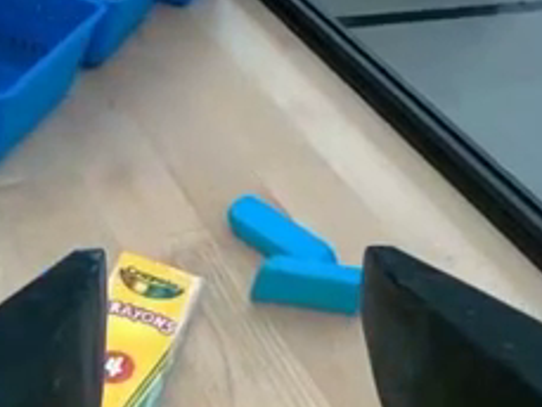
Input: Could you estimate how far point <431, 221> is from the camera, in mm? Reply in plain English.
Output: The range from the camera to point <431, 221> is 434 millimeters.
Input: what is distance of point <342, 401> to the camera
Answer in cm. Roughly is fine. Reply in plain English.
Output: The distance from the camera to point <342, 401> is 33 centimeters.
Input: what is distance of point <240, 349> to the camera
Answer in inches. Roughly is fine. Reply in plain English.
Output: From the viewpoint of this photo, point <240, 349> is 13 inches away.
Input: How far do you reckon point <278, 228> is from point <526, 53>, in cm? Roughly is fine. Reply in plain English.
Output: Point <278, 228> and point <526, 53> are 249 centimeters apart.
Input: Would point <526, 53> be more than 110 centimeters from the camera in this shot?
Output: yes
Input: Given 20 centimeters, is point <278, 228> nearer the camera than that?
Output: no
